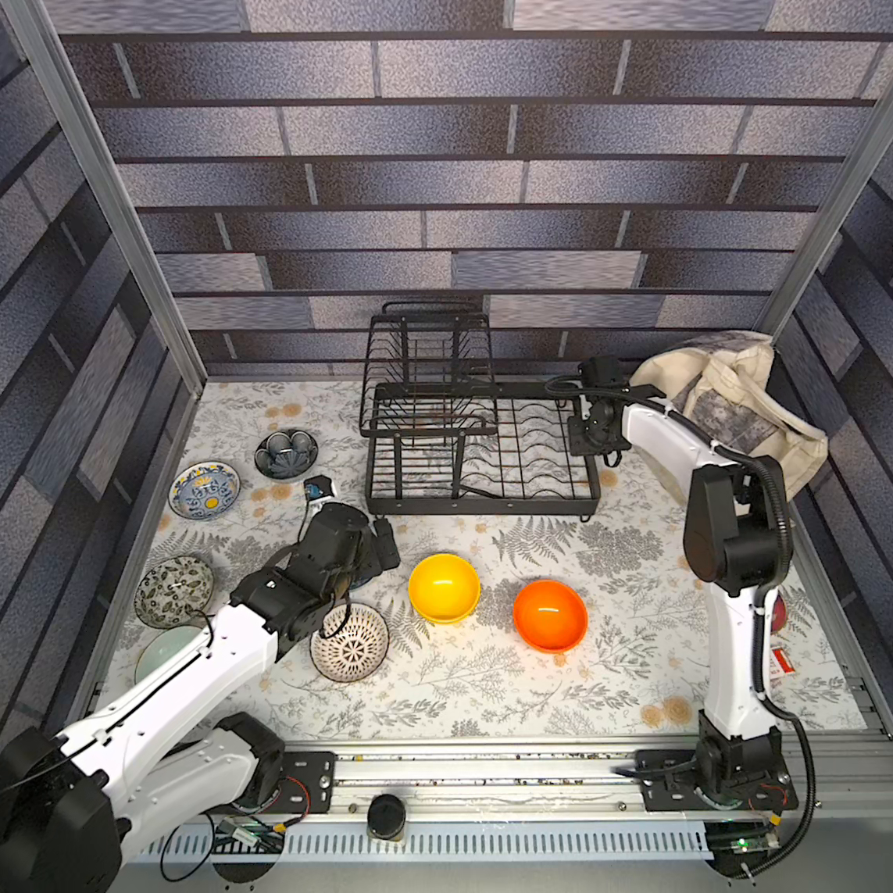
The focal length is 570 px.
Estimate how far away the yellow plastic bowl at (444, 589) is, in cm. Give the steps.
Real size: about 11.5 cm
Endpoints: (408, 589), (480, 589)
Apparent size = 480 - 408 = 72 px
Depth = focal length * real size / apparent size = 570 * 11.5 / 72 = 91.0 cm
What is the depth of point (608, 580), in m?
0.94
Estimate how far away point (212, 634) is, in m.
0.53
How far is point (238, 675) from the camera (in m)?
0.53
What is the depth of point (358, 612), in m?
0.86
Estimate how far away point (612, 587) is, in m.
0.93
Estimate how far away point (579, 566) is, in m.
0.96
